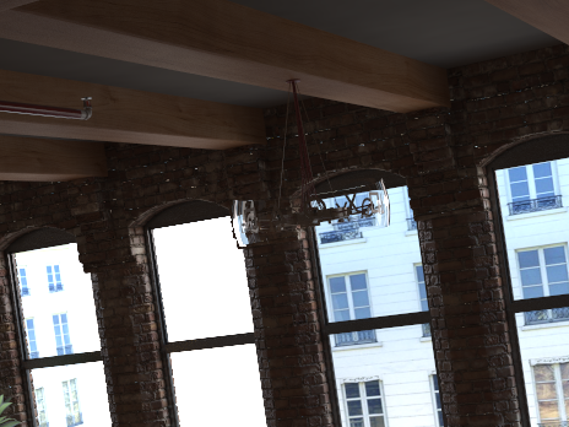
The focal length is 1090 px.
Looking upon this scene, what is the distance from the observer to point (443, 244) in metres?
7.52

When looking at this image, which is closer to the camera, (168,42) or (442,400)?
(168,42)

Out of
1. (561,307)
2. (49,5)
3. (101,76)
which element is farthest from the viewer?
(561,307)

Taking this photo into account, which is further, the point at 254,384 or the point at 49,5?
the point at 254,384

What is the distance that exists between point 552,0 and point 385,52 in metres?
2.04

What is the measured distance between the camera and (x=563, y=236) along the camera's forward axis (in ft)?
23.9

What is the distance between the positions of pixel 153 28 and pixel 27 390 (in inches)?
230

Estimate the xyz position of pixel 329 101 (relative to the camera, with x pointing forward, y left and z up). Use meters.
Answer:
(7.88, -0.33, 0.81)

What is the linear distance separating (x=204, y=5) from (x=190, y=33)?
0.20 metres

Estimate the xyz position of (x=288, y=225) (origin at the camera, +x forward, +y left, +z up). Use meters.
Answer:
(5.25, -0.02, -0.06)

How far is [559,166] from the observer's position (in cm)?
730

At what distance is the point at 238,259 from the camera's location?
8.54 meters

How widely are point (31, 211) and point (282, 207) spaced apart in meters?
4.47

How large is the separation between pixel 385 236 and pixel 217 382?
1854mm

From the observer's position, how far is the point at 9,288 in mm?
9608

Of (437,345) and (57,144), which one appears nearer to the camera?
(437,345)

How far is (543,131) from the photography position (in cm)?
711

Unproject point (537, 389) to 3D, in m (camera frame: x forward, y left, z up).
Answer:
(7.37, -1.75, -1.22)

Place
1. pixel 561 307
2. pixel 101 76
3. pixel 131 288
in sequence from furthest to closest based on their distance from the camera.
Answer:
pixel 131 288, pixel 561 307, pixel 101 76

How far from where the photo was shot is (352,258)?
317 inches

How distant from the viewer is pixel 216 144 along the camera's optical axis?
775cm

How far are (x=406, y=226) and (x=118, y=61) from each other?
2735mm

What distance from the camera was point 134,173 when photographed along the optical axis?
8.71 metres
